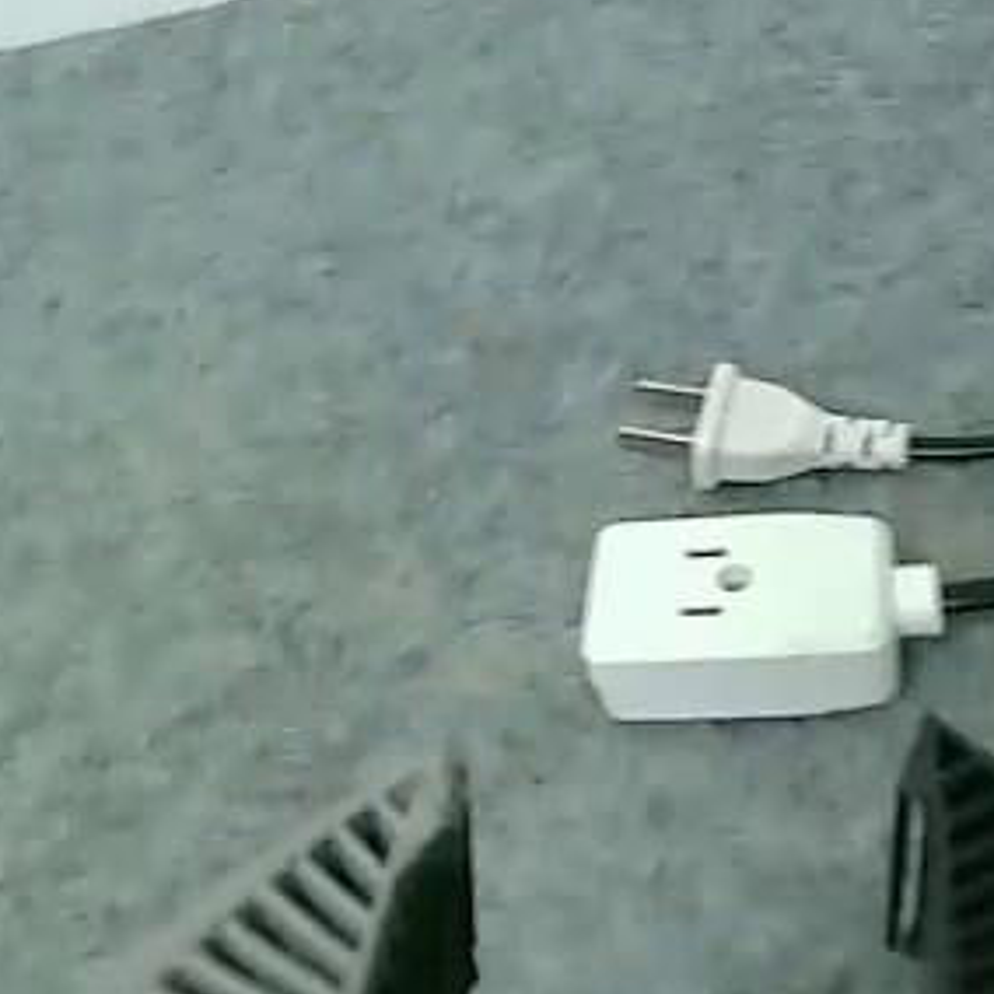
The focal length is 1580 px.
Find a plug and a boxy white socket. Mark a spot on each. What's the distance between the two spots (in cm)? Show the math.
Plug: pixel (736, 418), depth: about 29.8 cm
Boxy white socket: pixel (736, 617), depth: about 25.5 cm
Difference in the image plane: about 3.5 cm
Depth difference = 29.8 - 25.5 = 4.3 cm
Total distance = sqrt(difference in the image plane^2 + depth difference^2) = sqrt(3.5^2 + 4.3^2) = 5.5 cm
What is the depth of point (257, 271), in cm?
37.3
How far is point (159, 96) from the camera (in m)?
0.434
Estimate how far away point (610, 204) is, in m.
0.364
